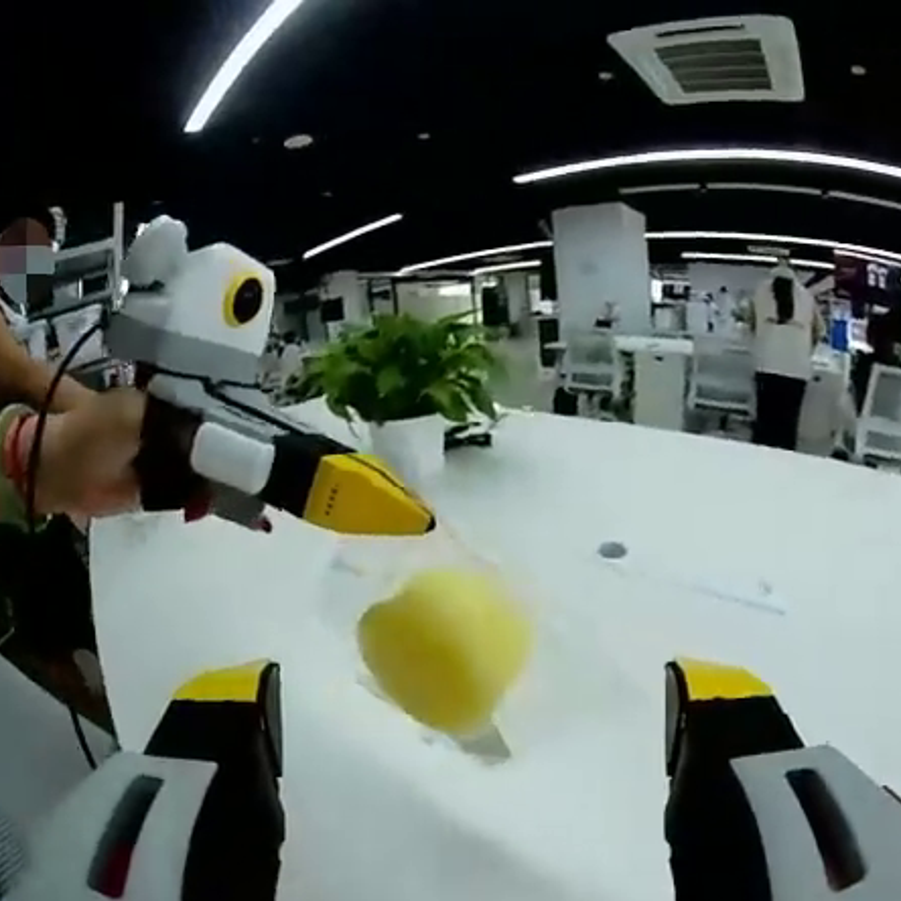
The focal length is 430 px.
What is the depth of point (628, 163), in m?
3.101
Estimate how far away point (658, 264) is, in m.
5.207
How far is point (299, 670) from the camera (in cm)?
38.7
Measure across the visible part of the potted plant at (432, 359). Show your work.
Real size ≈ 26.7 cm
Opposite edges: (368, 420), (472, 323)
Size in pixels = √((472 − 368)² + (420 − 323)²) = 142 px
